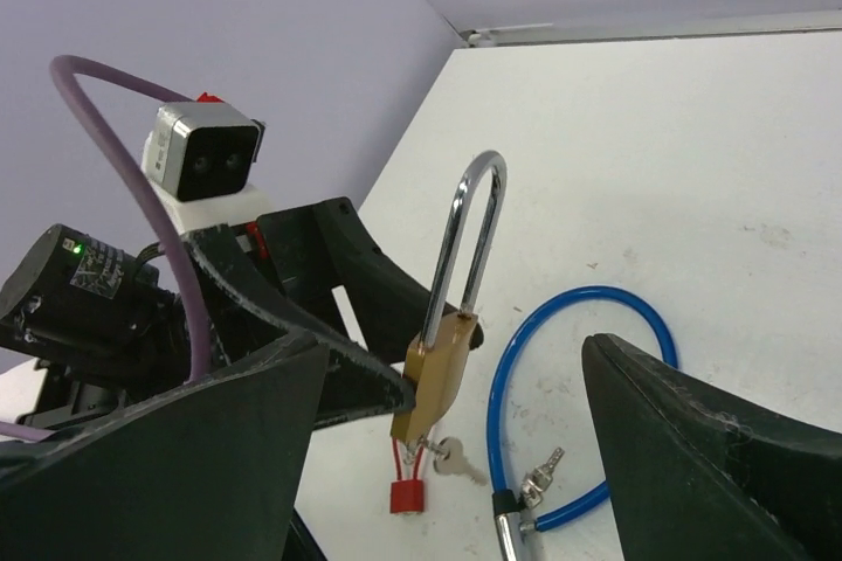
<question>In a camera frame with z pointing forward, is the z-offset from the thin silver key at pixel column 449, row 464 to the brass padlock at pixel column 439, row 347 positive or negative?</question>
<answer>Negative</answer>
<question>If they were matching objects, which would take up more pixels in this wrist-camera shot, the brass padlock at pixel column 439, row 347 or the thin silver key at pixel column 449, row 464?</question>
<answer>The brass padlock</answer>
